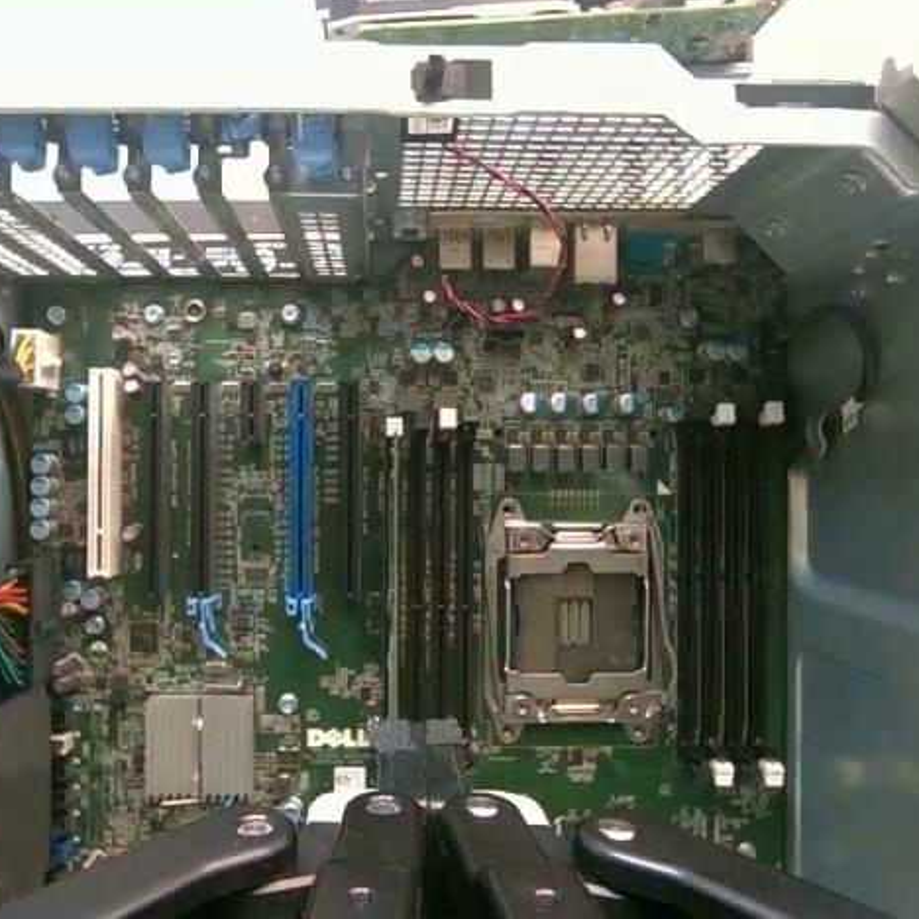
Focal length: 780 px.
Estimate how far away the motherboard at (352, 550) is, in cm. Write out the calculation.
Real span ≈ 30.8 cm
Opposite edges: (64, 553), (783, 546)
Span in pixels = √((783 - 64)² + (553 - 546)²) = 719 px
Distance from the camera = focal length × real span / span in pixels = 780 × 30.8 / 719 = 33.4 cm
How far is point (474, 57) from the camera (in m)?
0.18
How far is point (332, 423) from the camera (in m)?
0.33
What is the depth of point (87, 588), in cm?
32.6
